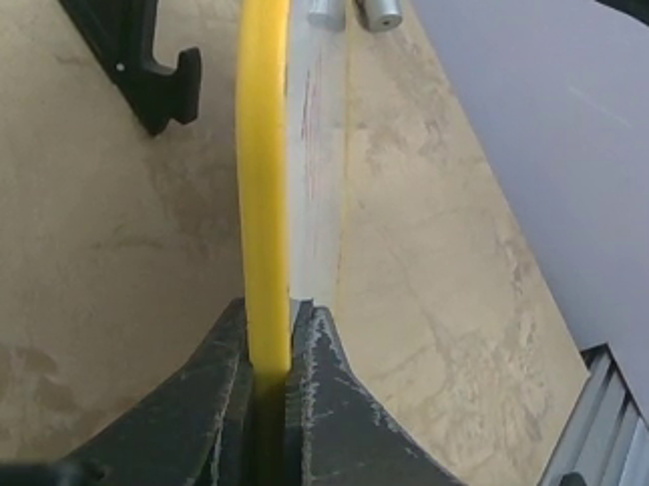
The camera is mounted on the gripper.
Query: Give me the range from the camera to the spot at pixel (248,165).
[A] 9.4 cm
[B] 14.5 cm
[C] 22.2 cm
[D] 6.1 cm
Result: [A] 9.4 cm
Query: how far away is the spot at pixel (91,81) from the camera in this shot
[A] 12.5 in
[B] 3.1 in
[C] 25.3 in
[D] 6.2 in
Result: [A] 12.5 in
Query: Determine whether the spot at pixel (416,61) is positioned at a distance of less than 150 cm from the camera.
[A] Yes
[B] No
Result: [A] Yes
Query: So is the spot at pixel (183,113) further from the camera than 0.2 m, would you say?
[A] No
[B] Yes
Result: [B] Yes
